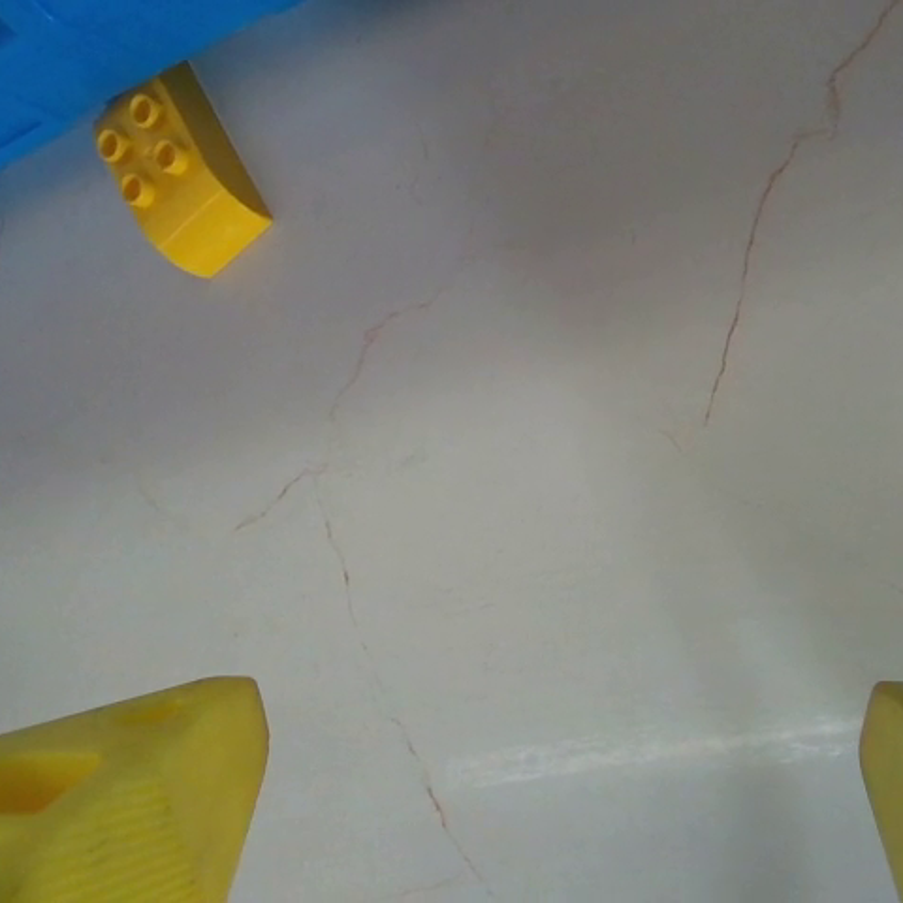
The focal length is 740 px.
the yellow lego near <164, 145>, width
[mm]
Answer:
35 mm
